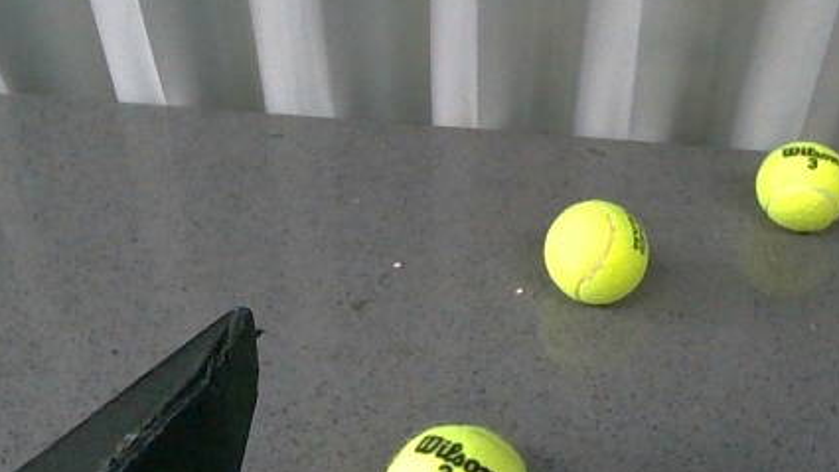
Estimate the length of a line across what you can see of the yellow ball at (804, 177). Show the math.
True size ≈ 6.9 cm
Endpoints: (804, 141), (804, 232)
Size in the image = 232 − 141 = 91 px
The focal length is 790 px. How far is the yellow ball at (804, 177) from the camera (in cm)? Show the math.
Depth = focal length × true size ÷ size in the image = 790 × 6.9 ÷ 91 = 59.9 cm
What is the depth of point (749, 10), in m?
0.658
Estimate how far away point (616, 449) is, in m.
0.418
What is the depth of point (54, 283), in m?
0.512
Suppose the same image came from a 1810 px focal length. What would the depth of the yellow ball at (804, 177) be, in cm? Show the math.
Depth = focal length × true size ÷ size in the image = 1810 × 6.9 ÷ 91 = 137.2 cm
